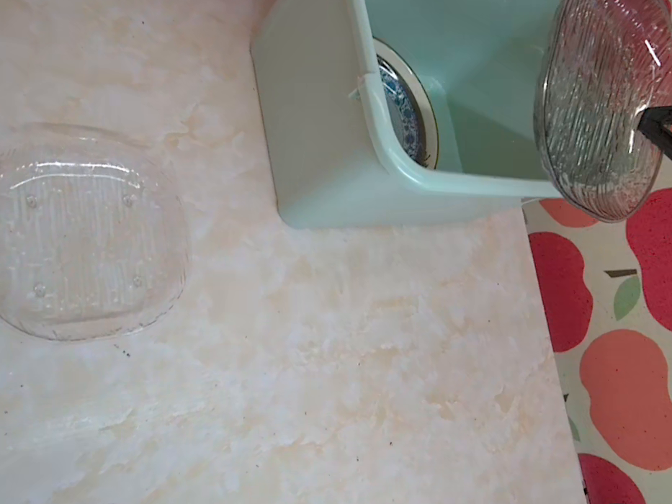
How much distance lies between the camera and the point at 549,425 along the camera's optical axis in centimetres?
66.0

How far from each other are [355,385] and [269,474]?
11.8 centimetres

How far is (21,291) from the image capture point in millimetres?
356

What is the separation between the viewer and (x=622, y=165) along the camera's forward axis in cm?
33.5

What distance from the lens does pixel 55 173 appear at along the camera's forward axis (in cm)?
38.7

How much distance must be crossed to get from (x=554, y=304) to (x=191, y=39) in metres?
0.64

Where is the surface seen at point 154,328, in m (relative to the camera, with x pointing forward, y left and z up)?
(0.400, 0.145, -0.058)

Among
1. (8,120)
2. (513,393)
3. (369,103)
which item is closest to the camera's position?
(369,103)

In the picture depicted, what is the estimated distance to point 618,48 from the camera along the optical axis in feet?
1.03

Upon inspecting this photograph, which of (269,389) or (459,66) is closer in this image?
(269,389)

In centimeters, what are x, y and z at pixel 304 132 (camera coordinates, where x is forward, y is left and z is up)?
(43.3, 2.7, 10.0)

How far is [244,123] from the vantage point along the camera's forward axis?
1.625 feet

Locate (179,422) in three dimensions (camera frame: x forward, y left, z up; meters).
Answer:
(0.394, 0.123, -0.127)

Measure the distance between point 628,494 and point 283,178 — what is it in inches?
26.30

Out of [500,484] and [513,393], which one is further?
[513,393]

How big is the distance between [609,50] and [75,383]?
1.412ft

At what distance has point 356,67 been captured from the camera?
350 mm

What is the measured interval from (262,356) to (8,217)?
0.720 ft

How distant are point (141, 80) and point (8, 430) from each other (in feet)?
0.92

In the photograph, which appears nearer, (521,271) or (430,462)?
(430,462)

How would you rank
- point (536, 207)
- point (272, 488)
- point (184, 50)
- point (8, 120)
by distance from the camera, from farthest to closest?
point (536, 207)
point (184, 50)
point (272, 488)
point (8, 120)

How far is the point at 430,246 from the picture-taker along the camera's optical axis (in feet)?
1.99

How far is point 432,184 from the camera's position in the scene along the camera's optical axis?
0.34 meters
